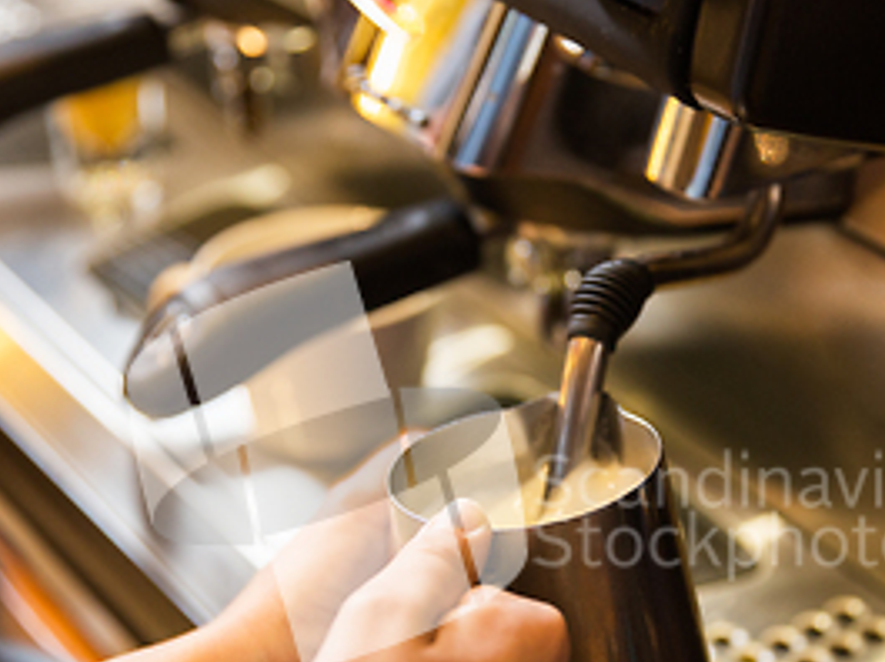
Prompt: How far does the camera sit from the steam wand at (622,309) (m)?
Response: 0.770

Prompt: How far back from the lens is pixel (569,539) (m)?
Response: 0.731

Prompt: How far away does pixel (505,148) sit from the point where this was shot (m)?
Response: 0.884

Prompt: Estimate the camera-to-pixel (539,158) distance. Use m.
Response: 0.889

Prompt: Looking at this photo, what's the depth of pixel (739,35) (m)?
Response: 0.690

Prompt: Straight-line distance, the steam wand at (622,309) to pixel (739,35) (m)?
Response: 0.116

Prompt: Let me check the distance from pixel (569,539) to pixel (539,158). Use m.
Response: 0.214

